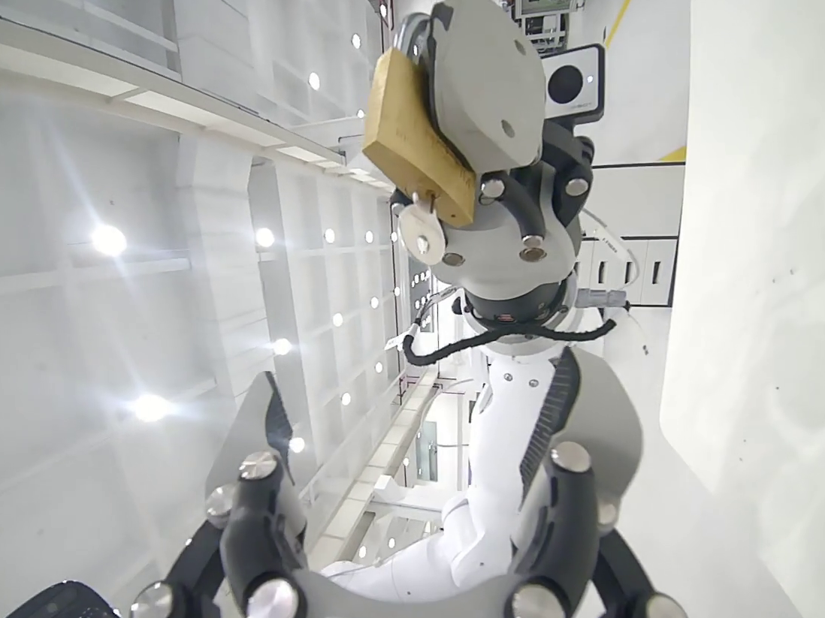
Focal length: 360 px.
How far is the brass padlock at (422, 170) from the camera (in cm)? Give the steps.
Physical size ~ 5.1 cm
Edge pixels: (373, 78), (450, 221)
Size in pixels = sqrt((450 - 373)**2 + (221 - 78)**2) = 162 px
Depth = focal length * physical size / size in pixels = 360 * 5.1 / 162 = 11.3 cm
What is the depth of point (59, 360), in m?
2.379
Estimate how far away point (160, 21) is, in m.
2.861
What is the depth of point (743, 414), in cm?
35.0
